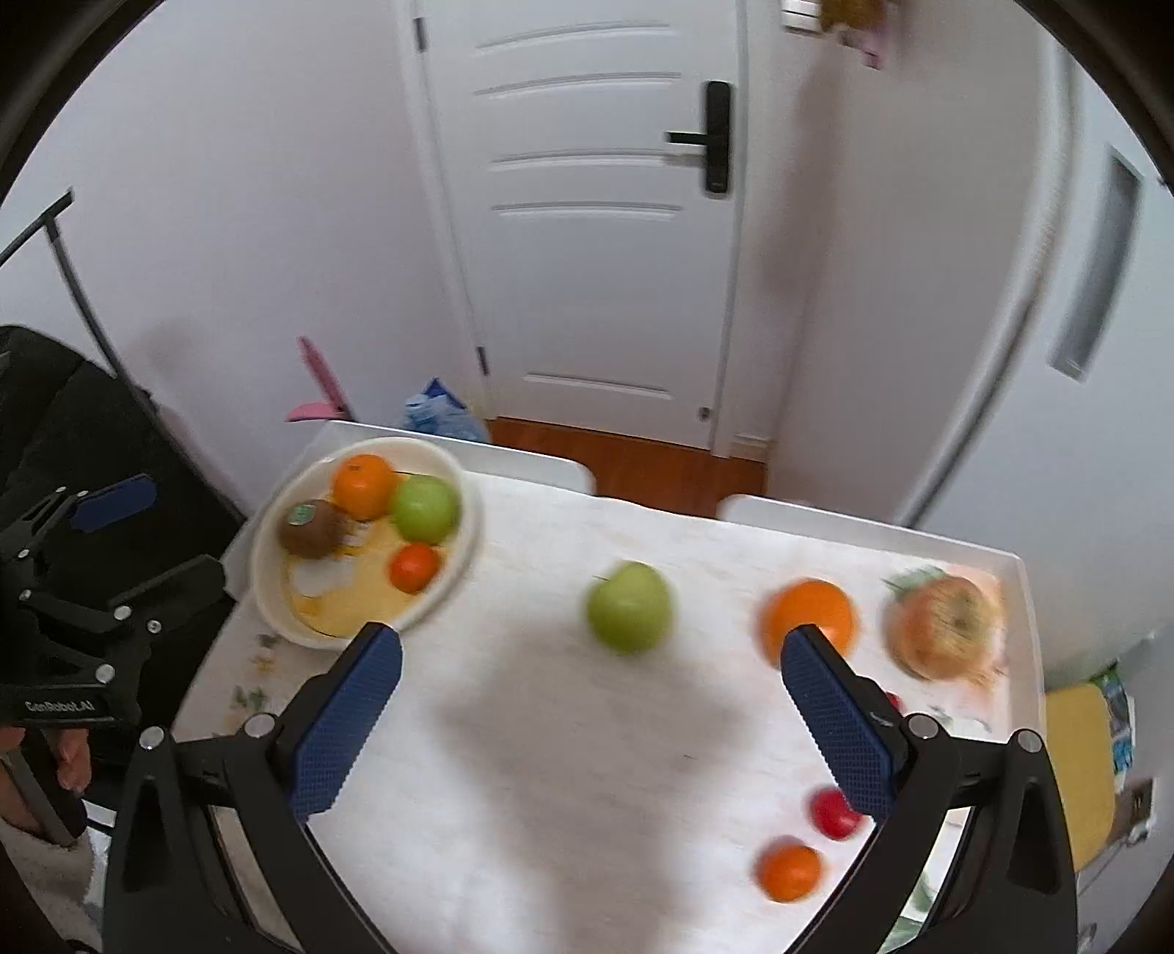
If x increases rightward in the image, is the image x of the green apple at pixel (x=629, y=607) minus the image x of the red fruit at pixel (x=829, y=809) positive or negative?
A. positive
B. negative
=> B.
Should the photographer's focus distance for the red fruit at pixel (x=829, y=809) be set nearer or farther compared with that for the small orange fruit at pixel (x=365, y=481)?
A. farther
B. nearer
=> B.
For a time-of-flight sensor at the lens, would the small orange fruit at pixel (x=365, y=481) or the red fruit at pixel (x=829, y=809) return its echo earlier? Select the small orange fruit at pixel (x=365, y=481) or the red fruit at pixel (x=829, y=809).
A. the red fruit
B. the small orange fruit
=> A.
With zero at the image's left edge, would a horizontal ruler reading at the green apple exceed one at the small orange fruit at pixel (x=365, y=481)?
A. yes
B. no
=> A.
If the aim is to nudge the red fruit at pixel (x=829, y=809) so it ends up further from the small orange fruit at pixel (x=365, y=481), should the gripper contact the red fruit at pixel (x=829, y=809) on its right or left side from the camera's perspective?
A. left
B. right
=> A.
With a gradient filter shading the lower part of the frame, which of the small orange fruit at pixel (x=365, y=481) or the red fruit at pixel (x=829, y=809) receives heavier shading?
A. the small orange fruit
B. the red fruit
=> B.
